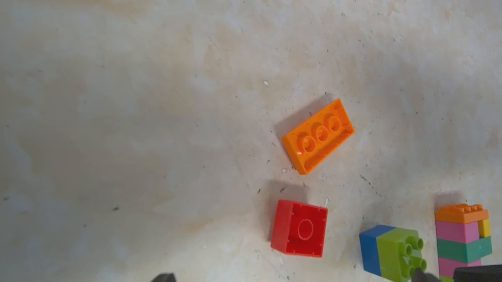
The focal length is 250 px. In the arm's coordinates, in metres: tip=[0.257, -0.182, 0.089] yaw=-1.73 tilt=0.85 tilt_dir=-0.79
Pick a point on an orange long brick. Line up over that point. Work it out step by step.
Orange long brick: pixel (316, 134)
Going straight down, the gripper lands at: (221, 244)
Offset right in the image: about 0.067 m
Offset up in the image: about 0.071 m
Image right, in the arm's axes = (cos(yaw), sin(yaw)) = (cos(-1.73), sin(-1.73)) = (-0.159, -0.987)
Image up, in the arm's axes = (-sin(yaw), cos(yaw)) = (0.987, -0.159)
Move = offset right * image right + offset up * image up = 0.067 * (-0.159, -0.987) + 0.071 * (0.987, -0.159) = (0.059, -0.077) m
New position = tip + move = (0.257, -0.182) + (0.059, -0.077) = (0.316, -0.259) m
Distance to move = sqrt(0.059^2 + (-0.077)^2) = 0.097 m
Already lined up (within 0.02 m)? 0.097 >= 0.02, so no
